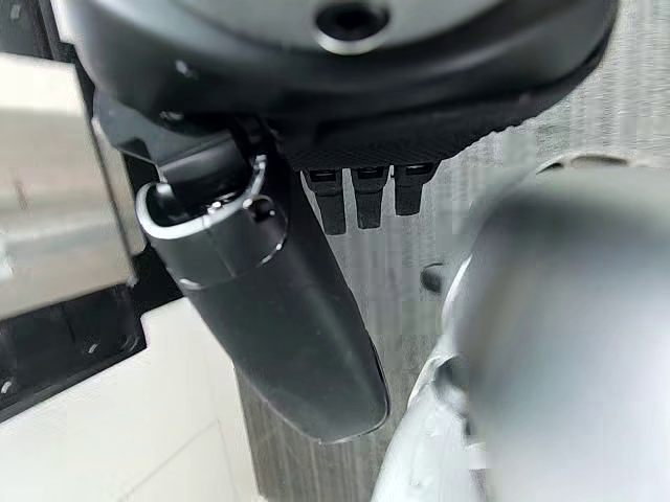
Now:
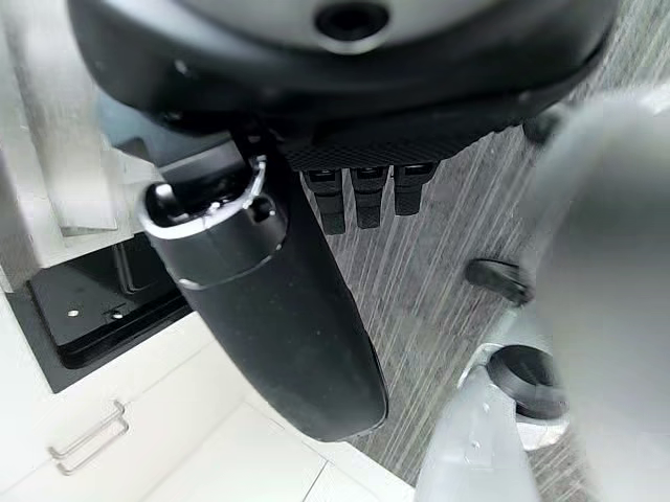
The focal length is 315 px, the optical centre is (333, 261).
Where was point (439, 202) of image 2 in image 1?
[369, 274]
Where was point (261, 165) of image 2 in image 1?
on the gripper
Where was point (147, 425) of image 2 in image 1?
out of view
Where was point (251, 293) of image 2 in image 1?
on the gripper
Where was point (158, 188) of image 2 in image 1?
on the gripper
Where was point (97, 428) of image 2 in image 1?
out of view
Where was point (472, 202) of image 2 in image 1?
[395, 266]
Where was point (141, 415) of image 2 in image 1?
out of view
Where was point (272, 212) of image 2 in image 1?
on the gripper
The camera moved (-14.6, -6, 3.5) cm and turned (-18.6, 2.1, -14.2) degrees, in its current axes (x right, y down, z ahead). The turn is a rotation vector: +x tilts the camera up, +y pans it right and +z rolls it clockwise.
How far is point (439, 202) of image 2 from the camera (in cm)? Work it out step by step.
In image 1: (369, 274)
Lens distortion: small
With the camera's turn undone = (369, 274) rotated by (18.6, -2.1, 14.2) degrees = (367, 178)
Parallax in x = 367 - 439 = -72 px
Pixels from centre = 367 - 333 = 34 px
Depth = (focal length * move right - pixels from centre * move ahead) / parallax = (315 * (-14.6) - 34 * 3.5) / (-72) = (-4599 - 119) / (-72) = -4718 / (-72) = 65.5 cm
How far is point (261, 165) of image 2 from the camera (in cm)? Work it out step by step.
In image 1: it moves with the camera, so can't triangulate
Depth ~ 6.0 cm
